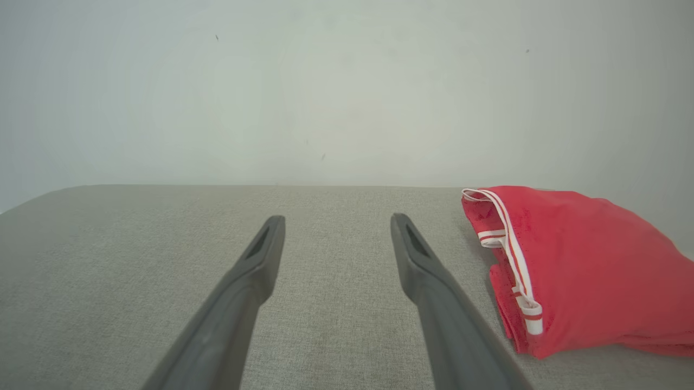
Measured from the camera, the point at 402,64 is 48.0 centimeters away.
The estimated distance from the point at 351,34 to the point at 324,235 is 37.2 centimeters.
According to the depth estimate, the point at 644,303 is 18.3 centimeters from the camera.
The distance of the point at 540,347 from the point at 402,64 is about 47.4 centimeters.
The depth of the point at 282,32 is 47.3 centimeters.
